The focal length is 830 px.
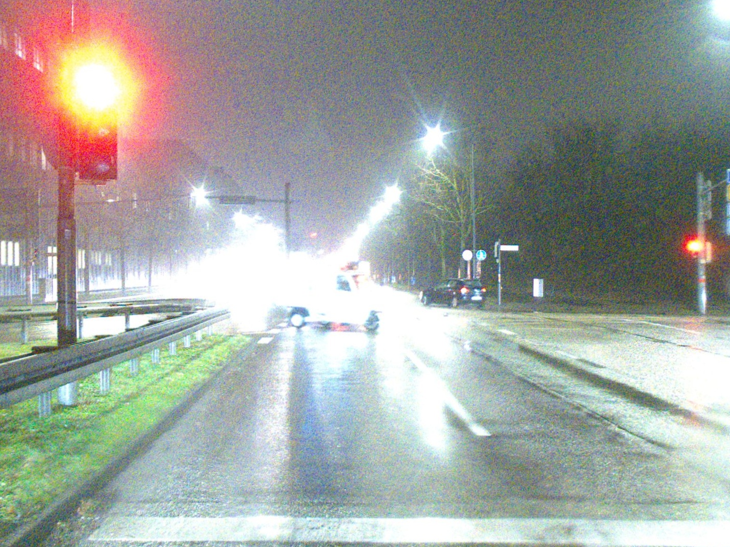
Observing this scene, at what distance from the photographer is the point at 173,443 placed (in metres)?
7.70

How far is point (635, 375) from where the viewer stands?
13383 millimetres

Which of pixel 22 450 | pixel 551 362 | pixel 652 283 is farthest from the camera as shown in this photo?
pixel 652 283

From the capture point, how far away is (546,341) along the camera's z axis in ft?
62.8

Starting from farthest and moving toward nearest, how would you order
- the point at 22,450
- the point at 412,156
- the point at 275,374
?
the point at 412,156
the point at 275,374
the point at 22,450

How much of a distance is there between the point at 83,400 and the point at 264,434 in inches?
82.4

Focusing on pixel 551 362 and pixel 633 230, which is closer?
pixel 551 362

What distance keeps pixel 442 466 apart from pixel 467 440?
1.11 m

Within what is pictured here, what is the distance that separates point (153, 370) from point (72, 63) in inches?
166

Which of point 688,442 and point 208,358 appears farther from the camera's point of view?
point 208,358

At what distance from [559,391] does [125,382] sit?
5.79 metres

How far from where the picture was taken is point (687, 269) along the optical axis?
5002 centimetres

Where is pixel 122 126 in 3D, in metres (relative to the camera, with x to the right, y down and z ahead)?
(-2.53, -1.46, 8.63)

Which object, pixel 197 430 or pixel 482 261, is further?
pixel 482 261

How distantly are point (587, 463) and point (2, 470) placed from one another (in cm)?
460

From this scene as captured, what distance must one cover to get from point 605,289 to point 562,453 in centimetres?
4753

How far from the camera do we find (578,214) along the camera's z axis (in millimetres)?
65023

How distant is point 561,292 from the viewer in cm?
5728

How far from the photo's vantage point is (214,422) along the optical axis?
888cm

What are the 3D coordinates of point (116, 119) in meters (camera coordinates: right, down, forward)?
(-2.60, -1.55, 8.68)

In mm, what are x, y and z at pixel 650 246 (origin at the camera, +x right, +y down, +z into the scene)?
(19140, -1703, 55570)

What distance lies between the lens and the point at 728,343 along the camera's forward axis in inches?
741

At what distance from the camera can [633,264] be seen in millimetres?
54139
